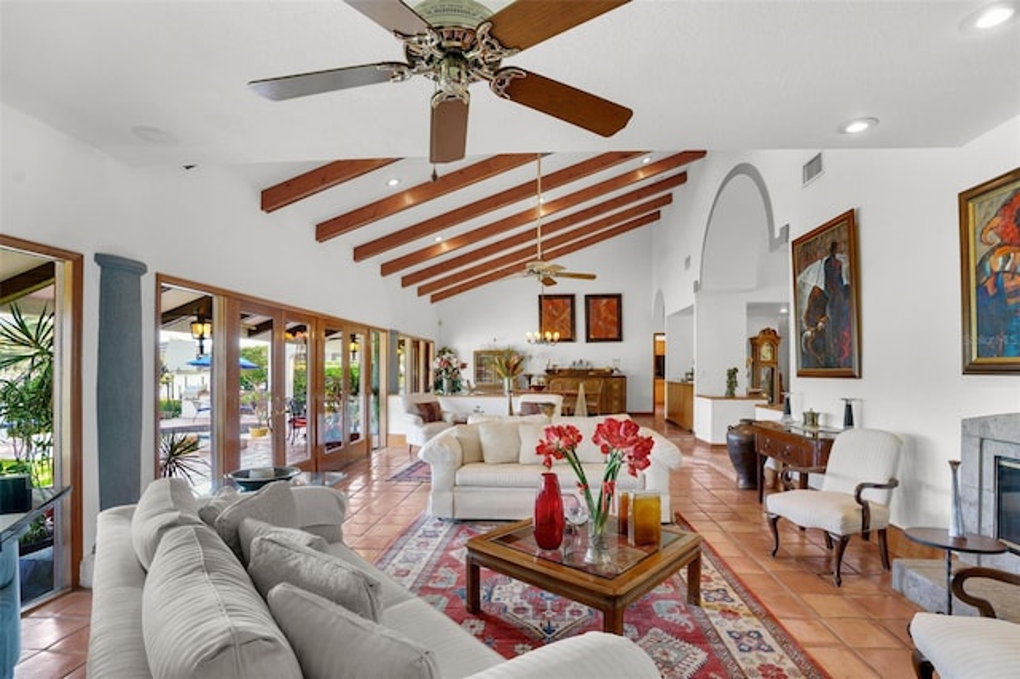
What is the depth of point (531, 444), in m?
4.39
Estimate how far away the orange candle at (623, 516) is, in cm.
262.1
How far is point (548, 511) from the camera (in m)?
2.46
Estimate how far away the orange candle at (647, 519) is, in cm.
249.2
